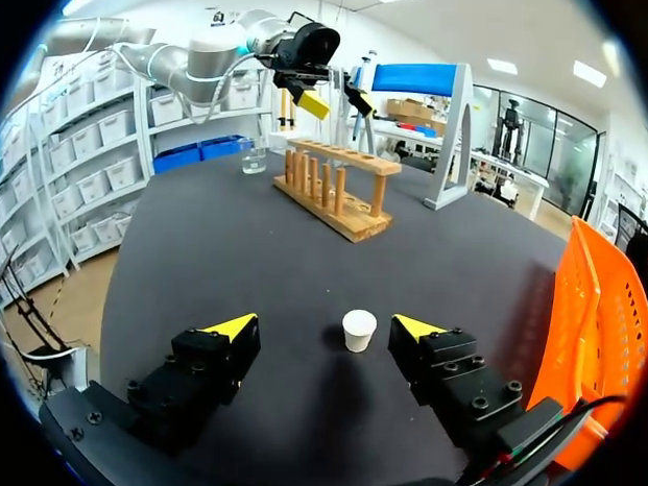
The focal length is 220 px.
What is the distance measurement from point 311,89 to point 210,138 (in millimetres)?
2239

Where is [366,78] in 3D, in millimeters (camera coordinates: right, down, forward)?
(92, -354, 372)

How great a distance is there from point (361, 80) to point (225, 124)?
2.107m

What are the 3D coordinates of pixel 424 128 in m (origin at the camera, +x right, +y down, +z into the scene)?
(1.012, -1.153, 1.846)

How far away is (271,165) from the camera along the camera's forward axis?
0.549 m

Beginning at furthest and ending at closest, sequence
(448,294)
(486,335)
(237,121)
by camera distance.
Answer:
(237,121)
(448,294)
(486,335)

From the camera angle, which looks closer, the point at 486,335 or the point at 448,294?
the point at 486,335

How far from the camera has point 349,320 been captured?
133 mm

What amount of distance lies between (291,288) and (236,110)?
186.6cm

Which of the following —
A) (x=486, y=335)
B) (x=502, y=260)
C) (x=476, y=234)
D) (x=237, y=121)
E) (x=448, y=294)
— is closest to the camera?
(x=486, y=335)

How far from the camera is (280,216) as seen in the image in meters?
0.304

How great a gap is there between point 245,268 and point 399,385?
0.564ft

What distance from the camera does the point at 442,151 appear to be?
30.2cm

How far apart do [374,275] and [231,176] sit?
0.428 meters

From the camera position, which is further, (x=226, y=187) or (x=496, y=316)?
(x=226, y=187)

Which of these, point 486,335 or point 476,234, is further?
point 476,234

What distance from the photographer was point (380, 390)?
112 millimetres

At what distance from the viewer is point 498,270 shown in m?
0.202

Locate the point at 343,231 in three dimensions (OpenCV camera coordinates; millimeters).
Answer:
(23, -14, 260)

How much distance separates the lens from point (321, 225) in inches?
11.11

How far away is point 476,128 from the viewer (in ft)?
13.131

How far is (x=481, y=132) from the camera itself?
393.2 centimetres

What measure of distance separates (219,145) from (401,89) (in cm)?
161.8
